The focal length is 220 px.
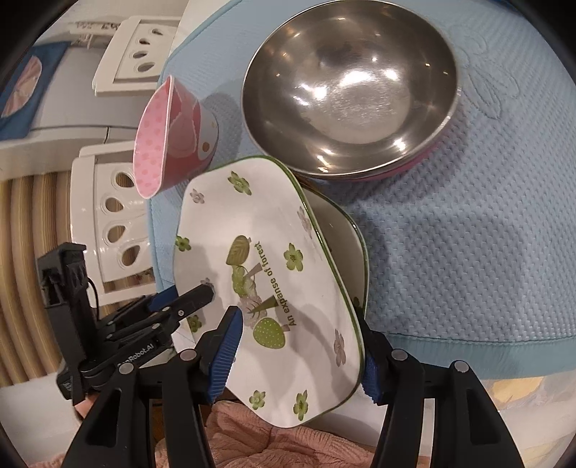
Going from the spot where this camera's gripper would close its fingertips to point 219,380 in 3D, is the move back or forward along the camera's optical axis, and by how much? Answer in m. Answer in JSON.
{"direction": "back", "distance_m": 0.055}

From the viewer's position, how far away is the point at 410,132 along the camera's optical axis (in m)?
0.121

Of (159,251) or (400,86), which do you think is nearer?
(400,86)

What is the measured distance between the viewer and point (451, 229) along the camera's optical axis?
12.7 centimetres

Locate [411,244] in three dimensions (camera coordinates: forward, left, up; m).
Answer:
(0.146, -0.090, 0.006)

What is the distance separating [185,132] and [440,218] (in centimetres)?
23.9

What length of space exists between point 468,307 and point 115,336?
277 mm

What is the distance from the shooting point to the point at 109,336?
0.123m

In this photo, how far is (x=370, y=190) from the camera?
0.156m

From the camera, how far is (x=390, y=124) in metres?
0.130

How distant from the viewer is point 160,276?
38.2cm

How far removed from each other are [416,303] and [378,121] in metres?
0.142

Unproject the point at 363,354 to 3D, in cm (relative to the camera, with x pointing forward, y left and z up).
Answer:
(8.5, -3.2, -4.4)

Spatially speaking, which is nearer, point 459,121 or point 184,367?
point 184,367

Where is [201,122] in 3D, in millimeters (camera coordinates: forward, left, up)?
(197, 97, 143)

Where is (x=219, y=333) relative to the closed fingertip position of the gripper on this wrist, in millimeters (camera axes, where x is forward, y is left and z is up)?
(-37, 33, 0)

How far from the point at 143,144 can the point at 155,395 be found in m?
0.317

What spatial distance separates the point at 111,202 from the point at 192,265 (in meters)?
0.386

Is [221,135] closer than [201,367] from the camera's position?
No

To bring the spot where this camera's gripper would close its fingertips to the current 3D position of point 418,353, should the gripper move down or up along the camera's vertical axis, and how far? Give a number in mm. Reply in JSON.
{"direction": "down", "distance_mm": 50}

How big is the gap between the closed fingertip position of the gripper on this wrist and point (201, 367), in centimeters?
6.8

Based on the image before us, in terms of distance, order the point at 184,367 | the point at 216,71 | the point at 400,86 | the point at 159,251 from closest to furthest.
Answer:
the point at 184,367
the point at 400,86
the point at 216,71
the point at 159,251

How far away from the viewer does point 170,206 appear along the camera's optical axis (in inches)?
12.54

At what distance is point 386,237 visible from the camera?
0.512 ft

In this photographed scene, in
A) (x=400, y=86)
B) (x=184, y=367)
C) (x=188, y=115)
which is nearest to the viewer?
(x=184, y=367)

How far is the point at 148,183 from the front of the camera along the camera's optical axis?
0.795 ft

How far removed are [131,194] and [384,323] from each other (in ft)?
1.764
